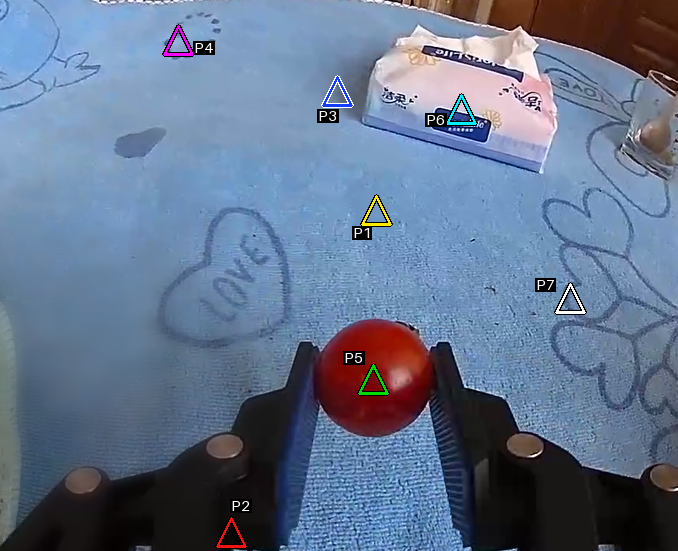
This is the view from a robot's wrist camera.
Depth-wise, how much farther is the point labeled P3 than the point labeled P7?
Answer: Around 11.0 cm
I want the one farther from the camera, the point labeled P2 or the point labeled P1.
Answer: The point labeled P1
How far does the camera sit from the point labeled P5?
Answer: Around 10.5 cm
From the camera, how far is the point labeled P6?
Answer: Around 27.9 cm
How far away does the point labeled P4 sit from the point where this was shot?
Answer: Around 36.1 cm
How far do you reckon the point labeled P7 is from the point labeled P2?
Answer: Around 20.9 cm
